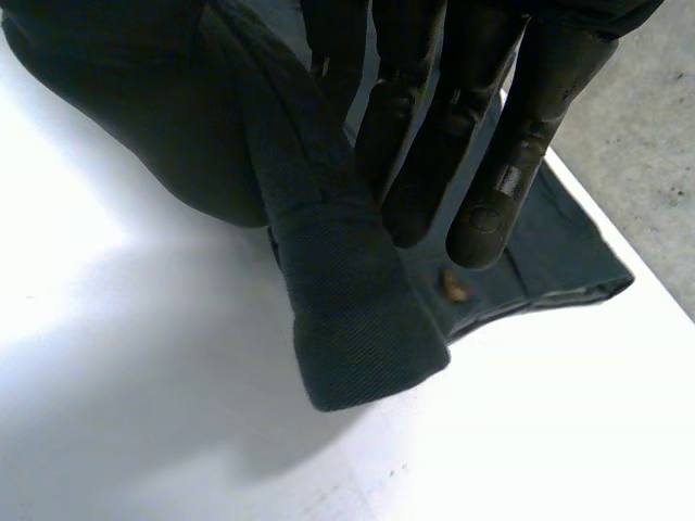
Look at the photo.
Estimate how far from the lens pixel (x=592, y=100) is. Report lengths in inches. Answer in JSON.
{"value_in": 21.8}
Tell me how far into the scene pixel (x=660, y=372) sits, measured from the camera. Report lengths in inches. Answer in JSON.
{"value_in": 15.0}
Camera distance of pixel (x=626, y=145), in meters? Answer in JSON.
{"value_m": 0.537}
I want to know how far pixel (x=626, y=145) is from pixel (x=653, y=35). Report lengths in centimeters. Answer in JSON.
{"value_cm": 12.7}
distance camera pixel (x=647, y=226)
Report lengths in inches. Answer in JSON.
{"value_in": 21.1}
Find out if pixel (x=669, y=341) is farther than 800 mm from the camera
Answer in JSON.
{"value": false}
